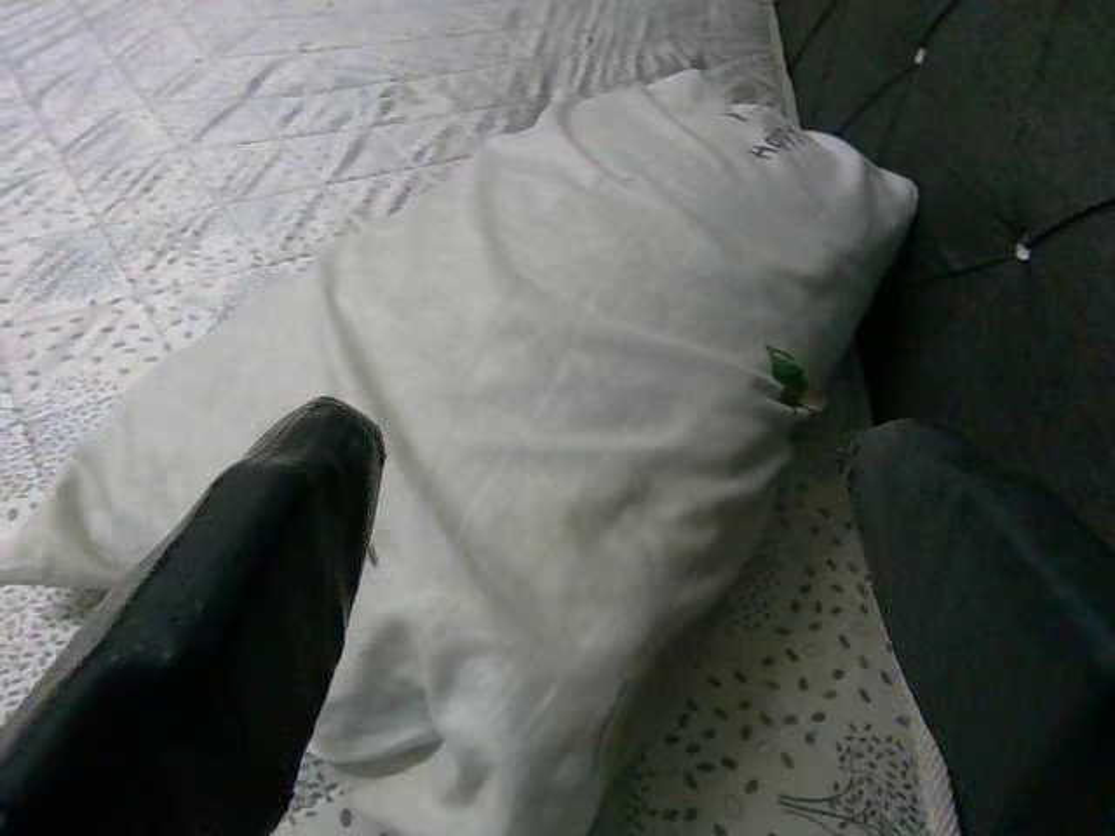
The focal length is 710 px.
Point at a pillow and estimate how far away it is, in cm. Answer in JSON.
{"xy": [560, 350], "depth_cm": 35.5}
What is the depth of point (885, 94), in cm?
68.3
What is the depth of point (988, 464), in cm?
8.0
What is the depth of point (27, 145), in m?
0.665
